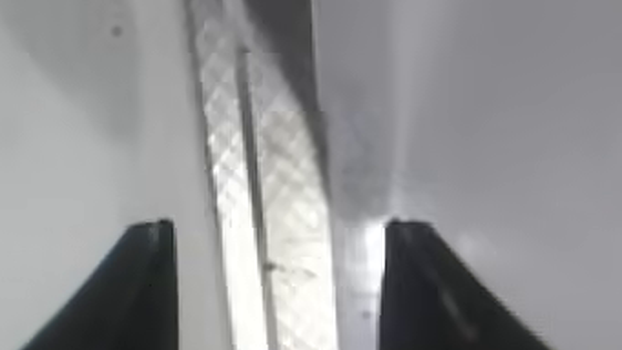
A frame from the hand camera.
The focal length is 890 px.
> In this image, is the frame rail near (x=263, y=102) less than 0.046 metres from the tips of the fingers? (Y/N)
Y
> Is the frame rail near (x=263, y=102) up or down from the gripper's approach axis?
up
